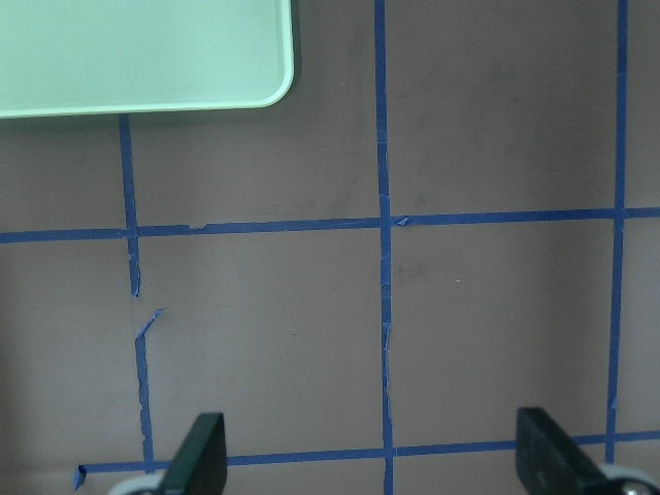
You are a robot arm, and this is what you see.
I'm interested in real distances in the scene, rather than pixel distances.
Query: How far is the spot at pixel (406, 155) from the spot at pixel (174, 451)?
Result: They're about 37.6 centimetres apart.
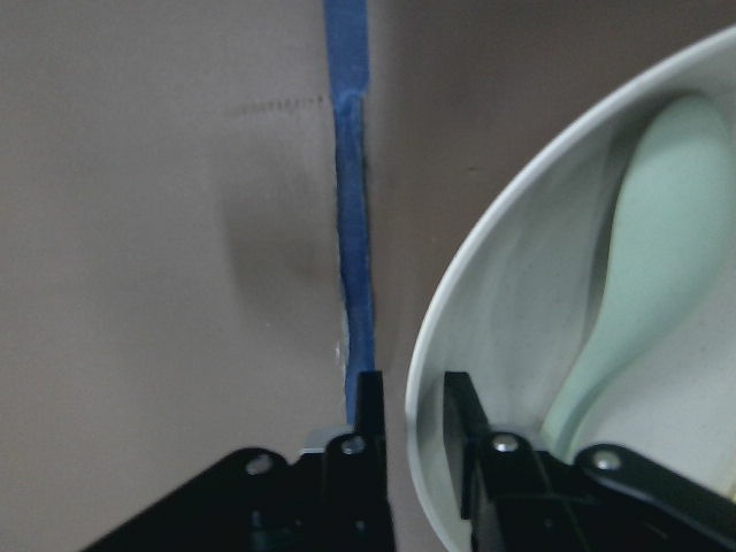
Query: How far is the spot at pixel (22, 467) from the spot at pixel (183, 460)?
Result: They're about 5.7 centimetres apart.
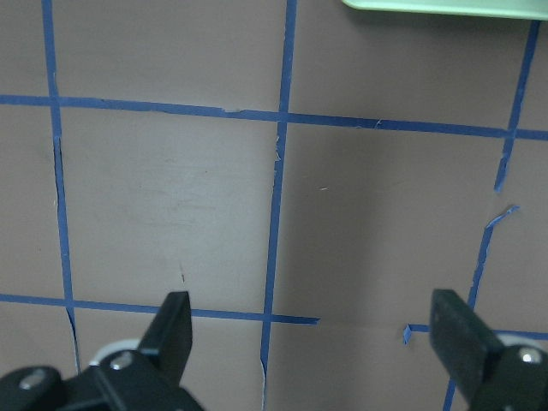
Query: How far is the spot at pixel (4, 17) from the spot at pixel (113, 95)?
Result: They're about 12.6 centimetres apart.
